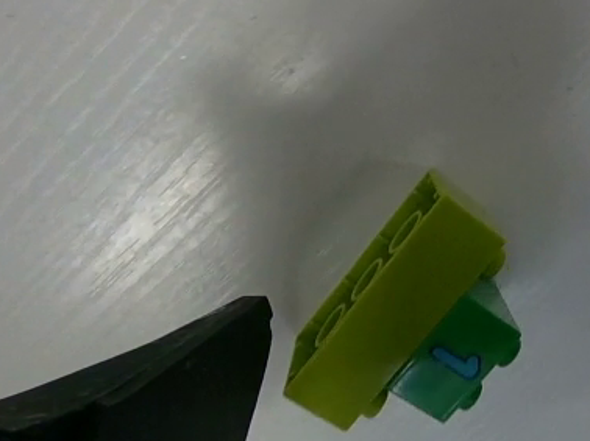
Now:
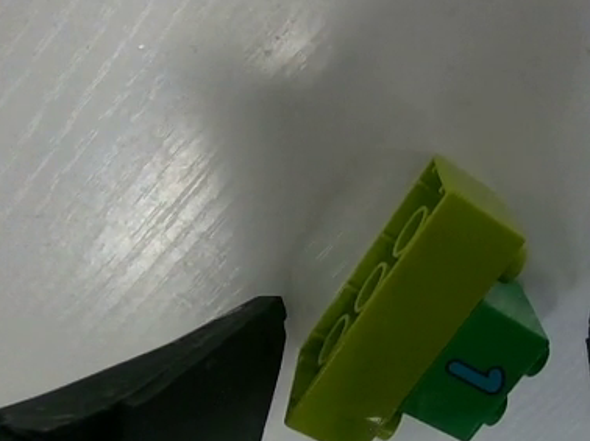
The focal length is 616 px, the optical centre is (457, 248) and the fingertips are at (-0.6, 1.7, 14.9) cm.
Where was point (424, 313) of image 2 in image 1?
[413, 302]
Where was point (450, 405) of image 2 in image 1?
[431, 387]
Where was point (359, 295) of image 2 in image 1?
[356, 286]
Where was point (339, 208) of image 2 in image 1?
[342, 210]
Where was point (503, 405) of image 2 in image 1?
[478, 390]
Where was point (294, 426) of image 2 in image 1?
[291, 398]
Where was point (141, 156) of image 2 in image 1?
[172, 152]
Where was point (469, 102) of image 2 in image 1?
[462, 124]
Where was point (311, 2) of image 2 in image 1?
[333, 29]
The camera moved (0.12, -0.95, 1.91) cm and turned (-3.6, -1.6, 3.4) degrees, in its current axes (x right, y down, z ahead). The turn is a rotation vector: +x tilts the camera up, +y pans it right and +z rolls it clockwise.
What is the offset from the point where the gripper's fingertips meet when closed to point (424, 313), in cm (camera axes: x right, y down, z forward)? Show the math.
In image 1: (413, 302)
Lens distortion: small
Corrected for the turn = (413, 302) rotated by (3.6, 1.6, -3.4) degrees = (432, 265)
Parallax in y = 265 − 313 = -48 px
Pixels from centre = 265 − 248 = 17 px
Depth = (focal length × move down − pixels from centre × move ahead) / parallax = (616 × (-0.95) − 17 × 1.91) / (-48) = (-585.2 − 32.47) / (-48) = -617.67 / (-48) = 12.9 cm
Right of the camera = (x − centre x) × depth / focal length = (424 − 457) × 12.9 / 616 = -0.7 cm
Down from the camera = (y − centre y) × depth / focal length = (313 − 248) × 12.9 / 616 = 1.4 cm
From the fingertips = (right, down, depth) − fingertips = (-0.7, 1.4, 12.9) − (-0.6, 1.7, 14.9) = (-0.1, -0.3, -2.0) cm
Between the fingers? maybe
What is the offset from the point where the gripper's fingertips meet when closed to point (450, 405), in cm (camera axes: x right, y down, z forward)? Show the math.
In image 1: (431, 387)
Lens distortion: small
Corrected for the turn = (431, 387) rotated by (3.6, 1.6, -3.4) degrees = (455, 348)
Parallax in y = 348 − 405 = -57 px
Pixels from centre = 348 − 248 = 100 px
Depth = (focal length × move down − pixels from centre × move ahead) / parallax = (616 × (-0.95) − 100 × 1.91) / (-57) = (-585.2 − 191) / (-57) = -776.2 / (-57) = 13.6 cm
Right of the camera = (x − centre x) × depth / focal length = (450 − 457) × 13.6 / 616 = -0.2 cm
Down from the camera = (y − centre y) × depth / focal length = (405 − 248) × 13.6 / 616 = 3.5 cm
From the fingertips = (right, down, depth) − fingertips = (-0.2, 3.5, 13.6) − (-0.6, 1.7, 14.9) = (0.4, 1.8, -1.3) cm
Between the fingers? yes
